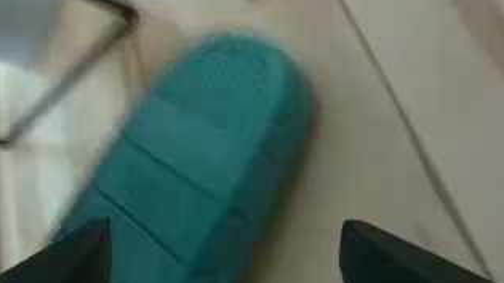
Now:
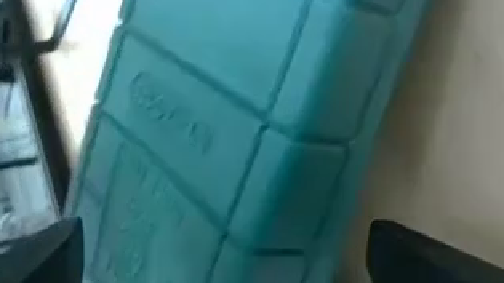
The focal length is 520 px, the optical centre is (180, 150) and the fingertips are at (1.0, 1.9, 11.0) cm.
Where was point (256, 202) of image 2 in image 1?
[199, 240]
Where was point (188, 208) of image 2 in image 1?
[153, 246]
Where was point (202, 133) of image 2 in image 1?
[168, 203]
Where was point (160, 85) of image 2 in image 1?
[144, 174]
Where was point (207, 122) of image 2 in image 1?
[173, 197]
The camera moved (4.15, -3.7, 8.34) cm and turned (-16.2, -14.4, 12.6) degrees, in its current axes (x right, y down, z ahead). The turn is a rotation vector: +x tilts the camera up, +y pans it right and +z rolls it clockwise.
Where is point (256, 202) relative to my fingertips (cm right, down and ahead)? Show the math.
Same point in image 1: (199, 240)
Lens distortion: small
Corrected for the turn = (199, 240) rotated by (16.2, 14.4, -12.6) degrees = (337, 71)
Parallax in y = 71 - 202 = -131 px
Pixels from centre = 71 - 150 = -79 px
Depth = (focal length * move down - pixels from centre * move ahead) / parallax = (520 * (-3.7) - (-79) * 8.34) / (-131) = (-1924 - (-658.86)) / (-131) = -1265.14 / (-131) = 9.7 cm
Right of the camera = (x - centre x) * depth / focal length = (256 - 180) * 9.7 / 520 = 1.4 cm
Down from the camera = (y - centre y) * depth / focal length = (202 - 150) * 9.7 / 520 = 1.0 cm
Offset = (right, down, depth) - fingertips = (1.4, 1.0, 9.7) - (1.0, 1.9, 11.0) = (0.4, -0.9, -1.3) cm
Would the fingertips close on that exact spot? maybe
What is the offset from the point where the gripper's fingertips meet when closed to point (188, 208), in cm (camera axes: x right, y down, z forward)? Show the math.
Same point in image 1: (153, 246)
Lens distortion: small
Corrected for the turn = (153, 246) rotated by (16.2, 14.4, -12.6) degrees = (290, 88)
Parallax in y = 88 - 208 = -120 px
Pixels from centre = 88 - 150 = -62 px
Depth = (focal length * move down - pixels from centre * move ahead) / parallax = (520 * (-3.7) - (-62) * 8.34) / (-120) = (-1924 - (-517.08)) / (-120) = -1406.92 / (-120) = 11.7 cm
Right of the camera = (x - centre x) * depth / focal length = (188 - 180) * 11.7 / 520 = 0.2 cm
Down from the camera = (y - centre y) * depth / focal length = (208 - 150) * 11.7 / 520 = 1.3 cm
Offset = (right, down, depth) - fingertips = (0.2, 1.3, 11.7) - (1.0, 1.9, 11.0) = (-0.8, -0.6, 0.7) cm
Would the fingertips close on that exact spot? maybe
